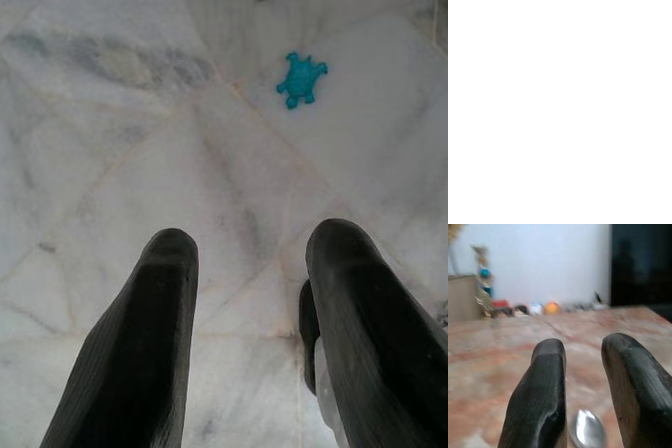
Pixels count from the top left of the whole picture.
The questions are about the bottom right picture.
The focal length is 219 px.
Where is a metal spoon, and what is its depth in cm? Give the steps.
Position in the image: (589, 432)
Edges: (573, 442), (606, 441)
Apparent span = √((606 - 573)² + (442 - 441)²) = 33 px
Real span ≈ 4.0 cm
Depth = focal length × real span / apparent span = 219 × 4.0 / 33 = 26.5 cm
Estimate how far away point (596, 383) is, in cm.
39.3
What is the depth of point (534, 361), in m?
0.080
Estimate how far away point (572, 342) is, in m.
0.595
